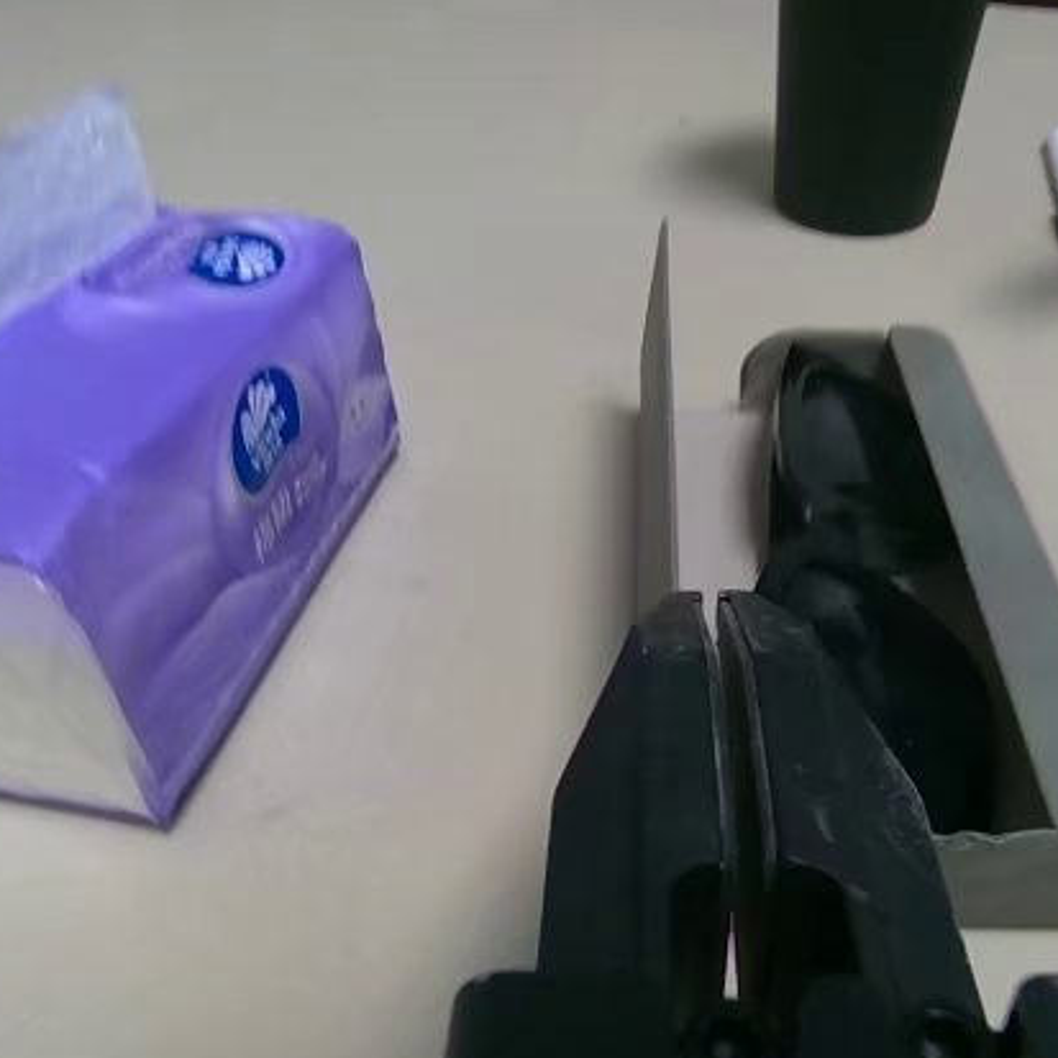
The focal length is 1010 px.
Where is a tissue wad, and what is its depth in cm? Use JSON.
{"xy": [78, 544], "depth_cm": 14.8}
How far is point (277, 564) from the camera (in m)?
0.201
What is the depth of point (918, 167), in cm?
34.9
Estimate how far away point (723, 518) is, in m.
0.239
